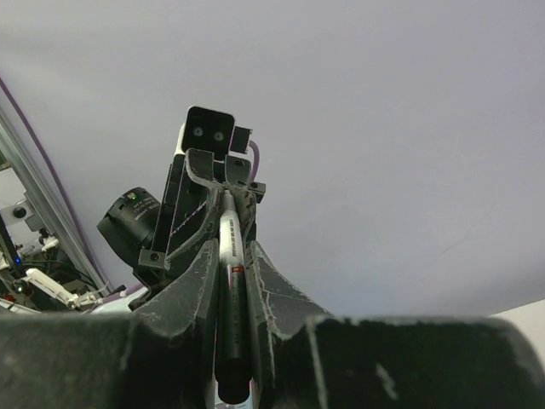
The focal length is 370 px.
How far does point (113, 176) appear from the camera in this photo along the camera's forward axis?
2.337 ft

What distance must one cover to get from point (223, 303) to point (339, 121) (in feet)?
2.063

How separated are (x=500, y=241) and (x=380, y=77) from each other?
419 mm

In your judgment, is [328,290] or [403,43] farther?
[328,290]

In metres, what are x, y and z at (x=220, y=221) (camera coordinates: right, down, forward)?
(-0.027, 0.009, 0.189)

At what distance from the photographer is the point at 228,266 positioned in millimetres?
126

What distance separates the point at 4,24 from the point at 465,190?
912 millimetres

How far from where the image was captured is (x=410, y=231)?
77.4 cm

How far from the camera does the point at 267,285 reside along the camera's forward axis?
9.6 centimetres

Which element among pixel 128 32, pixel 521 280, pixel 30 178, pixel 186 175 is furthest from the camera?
pixel 521 280

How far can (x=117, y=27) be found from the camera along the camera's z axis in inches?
24.60

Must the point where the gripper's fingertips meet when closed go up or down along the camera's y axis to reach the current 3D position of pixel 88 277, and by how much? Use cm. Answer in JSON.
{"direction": "down", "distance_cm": 13.9}

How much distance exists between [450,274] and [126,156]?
2.332 ft

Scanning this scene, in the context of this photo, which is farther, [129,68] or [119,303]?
[129,68]

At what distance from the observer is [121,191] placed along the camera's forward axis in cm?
72.2

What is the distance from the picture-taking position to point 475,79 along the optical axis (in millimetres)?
680

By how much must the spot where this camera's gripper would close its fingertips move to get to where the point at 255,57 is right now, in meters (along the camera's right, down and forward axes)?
(-0.016, -0.278, 0.504)

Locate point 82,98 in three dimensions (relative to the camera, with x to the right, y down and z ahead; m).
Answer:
(-0.359, -0.200, 0.662)

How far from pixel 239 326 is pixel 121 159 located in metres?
0.677

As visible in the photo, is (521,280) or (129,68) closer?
(129,68)

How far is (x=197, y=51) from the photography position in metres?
0.645

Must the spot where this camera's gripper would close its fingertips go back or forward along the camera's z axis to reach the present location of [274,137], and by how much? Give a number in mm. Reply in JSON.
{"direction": "forward", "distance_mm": 552}

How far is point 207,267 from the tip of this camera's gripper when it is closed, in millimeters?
39

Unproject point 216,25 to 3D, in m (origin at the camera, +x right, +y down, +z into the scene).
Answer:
(-0.098, -0.311, 0.631)

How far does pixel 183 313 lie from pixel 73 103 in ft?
2.370

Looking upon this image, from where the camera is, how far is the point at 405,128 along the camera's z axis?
704mm

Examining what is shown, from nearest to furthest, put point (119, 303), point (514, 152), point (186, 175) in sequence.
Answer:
point (186, 175) → point (119, 303) → point (514, 152)
